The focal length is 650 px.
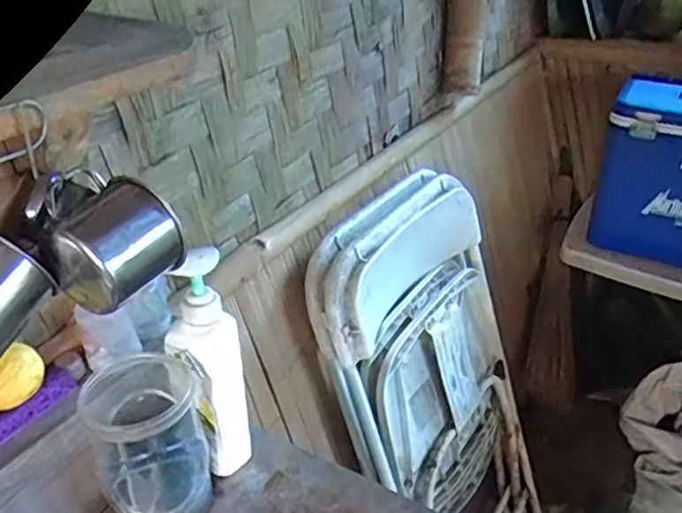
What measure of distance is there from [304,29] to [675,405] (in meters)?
1.160

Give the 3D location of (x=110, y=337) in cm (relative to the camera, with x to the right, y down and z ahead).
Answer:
(-22.5, 7.9, 64.1)

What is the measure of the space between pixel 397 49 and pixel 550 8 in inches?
32.88

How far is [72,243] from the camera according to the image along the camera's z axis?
1.252ft

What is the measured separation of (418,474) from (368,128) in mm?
586

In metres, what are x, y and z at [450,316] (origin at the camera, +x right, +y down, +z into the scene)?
(0.183, 0.100, 1.098)

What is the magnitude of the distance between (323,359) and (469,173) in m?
0.717

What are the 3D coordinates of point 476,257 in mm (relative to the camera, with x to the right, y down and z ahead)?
(259, 3, 1250)

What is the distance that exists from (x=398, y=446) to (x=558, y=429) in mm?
589

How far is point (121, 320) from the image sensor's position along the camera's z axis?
65.2 cm

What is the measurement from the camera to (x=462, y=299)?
1162 millimetres

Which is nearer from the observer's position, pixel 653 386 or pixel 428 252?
pixel 428 252

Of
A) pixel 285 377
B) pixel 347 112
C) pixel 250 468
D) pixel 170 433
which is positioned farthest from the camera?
pixel 347 112

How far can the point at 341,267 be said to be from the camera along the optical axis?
0.922m

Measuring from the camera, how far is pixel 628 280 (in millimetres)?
1468

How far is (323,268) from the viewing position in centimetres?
94.1

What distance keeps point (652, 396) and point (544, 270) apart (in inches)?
18.72

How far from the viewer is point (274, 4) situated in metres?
0.895

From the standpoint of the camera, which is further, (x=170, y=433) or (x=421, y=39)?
(x=421, y=39)

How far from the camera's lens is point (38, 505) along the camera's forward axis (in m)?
0.584

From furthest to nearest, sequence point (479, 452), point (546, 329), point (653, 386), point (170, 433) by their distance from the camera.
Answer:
point (546, 329) > point (653, 386) > point (479, 452) > point (170, 433)

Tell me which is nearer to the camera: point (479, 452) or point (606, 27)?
point (479, 452)

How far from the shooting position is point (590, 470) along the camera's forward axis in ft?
4.861
